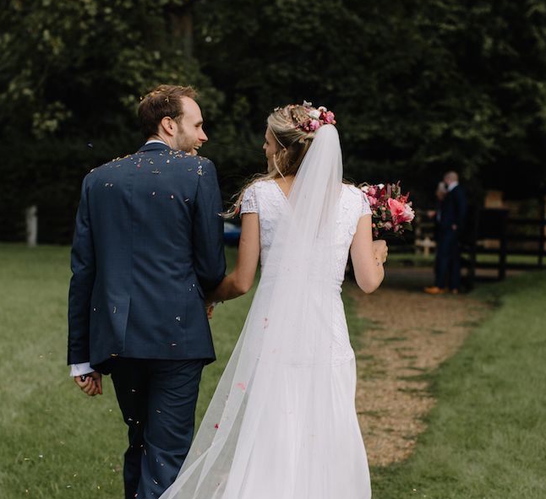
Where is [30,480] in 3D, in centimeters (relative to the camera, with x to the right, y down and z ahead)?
(-141, 134, 510)

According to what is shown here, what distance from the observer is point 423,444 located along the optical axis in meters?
6.04

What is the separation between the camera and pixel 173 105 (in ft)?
12.1

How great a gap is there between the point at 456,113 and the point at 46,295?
707 centimetres

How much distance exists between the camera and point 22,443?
18.6 feet

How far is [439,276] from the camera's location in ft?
50.5

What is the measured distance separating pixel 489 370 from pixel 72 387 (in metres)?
3.80

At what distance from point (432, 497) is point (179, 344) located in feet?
6.92

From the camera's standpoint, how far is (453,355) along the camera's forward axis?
9335mm

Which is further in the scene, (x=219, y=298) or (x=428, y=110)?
(x=428, y=110)

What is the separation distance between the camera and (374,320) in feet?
39.9

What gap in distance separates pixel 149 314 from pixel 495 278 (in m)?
15.1

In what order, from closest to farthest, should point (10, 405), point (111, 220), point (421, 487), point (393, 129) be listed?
point (111, 220) → point (421, 487) → point (10, 405) → point (393, 129)

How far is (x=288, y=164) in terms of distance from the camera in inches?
146

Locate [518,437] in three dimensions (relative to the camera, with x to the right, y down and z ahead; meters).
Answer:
(1.67, 1.29, 6.04)

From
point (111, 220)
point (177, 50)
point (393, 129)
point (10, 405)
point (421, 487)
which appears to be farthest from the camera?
point (177, 50)

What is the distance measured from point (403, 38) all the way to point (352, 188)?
12671mm

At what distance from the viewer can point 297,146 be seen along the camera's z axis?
3679 millimetres

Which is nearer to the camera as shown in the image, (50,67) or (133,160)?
(133,160)

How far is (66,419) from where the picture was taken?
6.22 m

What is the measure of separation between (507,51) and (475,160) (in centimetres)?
187

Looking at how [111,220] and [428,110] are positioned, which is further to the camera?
[428,110]

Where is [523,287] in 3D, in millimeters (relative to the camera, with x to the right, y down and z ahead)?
(4151, 630, 14686)
